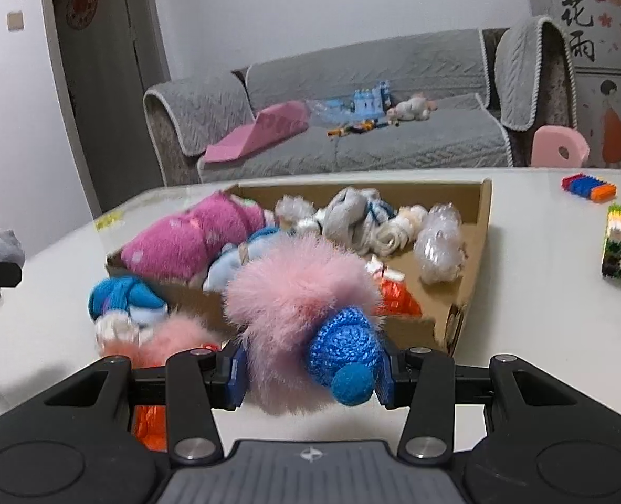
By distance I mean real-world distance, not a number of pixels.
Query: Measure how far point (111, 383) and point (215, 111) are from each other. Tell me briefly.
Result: Around 169.3 centimeters.
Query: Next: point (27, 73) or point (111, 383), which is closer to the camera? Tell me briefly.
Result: It looks like point (111, 383) is nearer.
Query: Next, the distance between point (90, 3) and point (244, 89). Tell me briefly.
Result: 127.9 centimeters
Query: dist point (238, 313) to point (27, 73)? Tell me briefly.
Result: They're about 175.8 centimeters apart.
